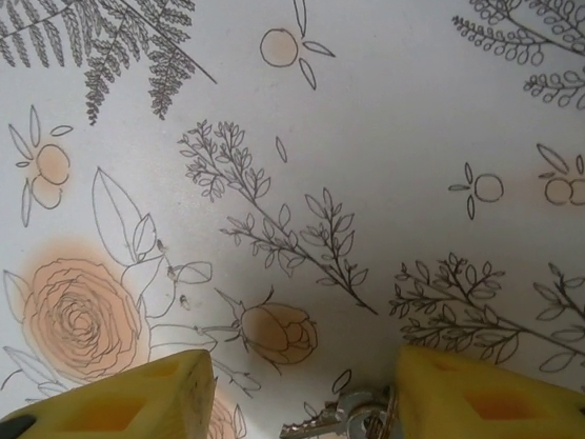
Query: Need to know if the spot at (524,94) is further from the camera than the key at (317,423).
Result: No
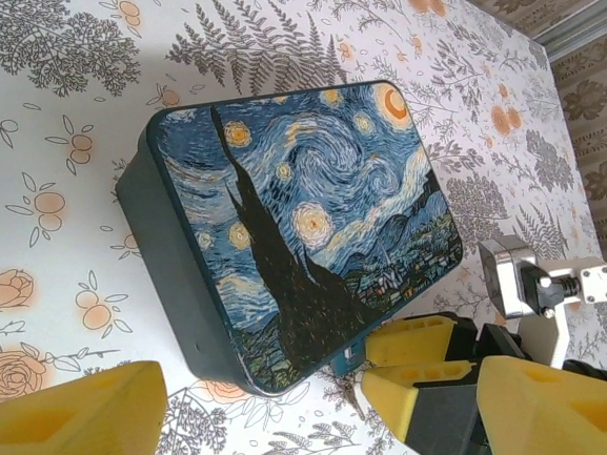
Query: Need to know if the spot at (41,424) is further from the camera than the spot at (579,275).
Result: No
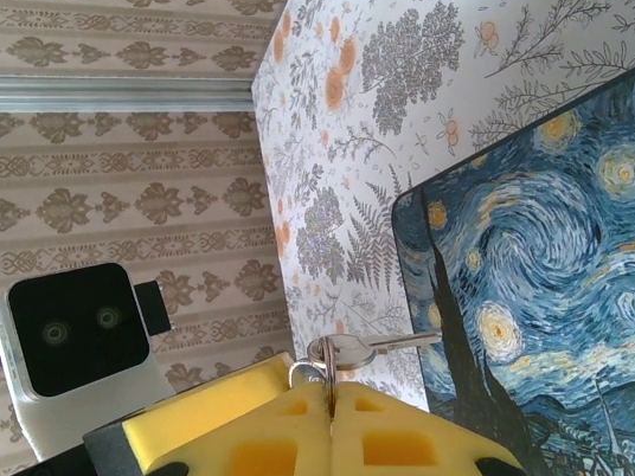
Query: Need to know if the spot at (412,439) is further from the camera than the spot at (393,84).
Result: No
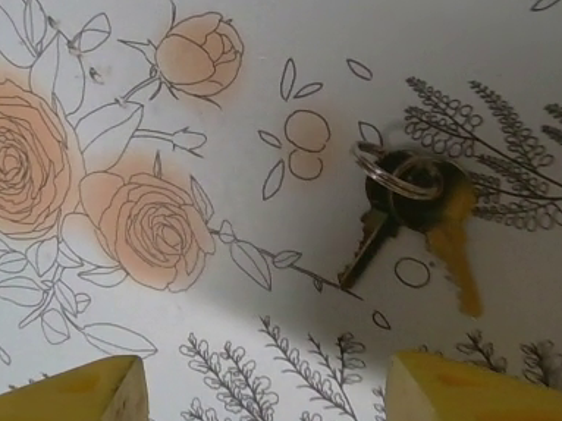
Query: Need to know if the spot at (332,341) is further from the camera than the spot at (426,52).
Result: Yes
